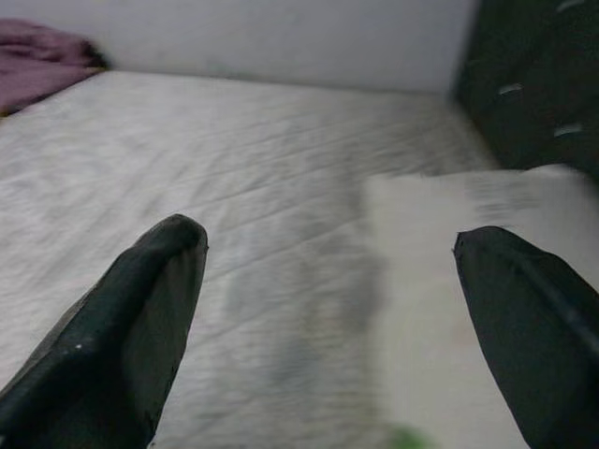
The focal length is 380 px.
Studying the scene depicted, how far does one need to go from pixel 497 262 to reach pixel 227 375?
0.435m

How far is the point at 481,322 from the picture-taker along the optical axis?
3.63 inches

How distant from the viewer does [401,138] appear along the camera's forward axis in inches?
39.97

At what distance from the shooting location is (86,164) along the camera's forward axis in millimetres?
850

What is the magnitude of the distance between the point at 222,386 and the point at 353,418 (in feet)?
0.508

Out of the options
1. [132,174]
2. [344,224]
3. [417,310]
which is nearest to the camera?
[417,310]

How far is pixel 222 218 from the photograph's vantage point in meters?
0.709

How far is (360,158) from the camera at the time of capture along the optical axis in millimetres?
918

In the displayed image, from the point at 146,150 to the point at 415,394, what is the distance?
801mm

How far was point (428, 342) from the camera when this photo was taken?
37.0 centimetres

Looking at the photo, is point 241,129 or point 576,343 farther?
point 241,129

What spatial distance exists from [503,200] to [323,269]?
27.7cm

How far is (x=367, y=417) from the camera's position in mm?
430

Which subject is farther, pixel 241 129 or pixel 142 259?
pixel 241 129

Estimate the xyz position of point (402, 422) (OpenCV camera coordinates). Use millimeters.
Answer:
(92, 178, 337)

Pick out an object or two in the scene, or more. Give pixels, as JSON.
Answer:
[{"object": "pillow", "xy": [450, 281]}]

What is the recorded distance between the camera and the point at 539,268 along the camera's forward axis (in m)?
0.074

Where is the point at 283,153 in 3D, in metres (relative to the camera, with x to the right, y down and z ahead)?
(-0.037, -0.162, 0.924)
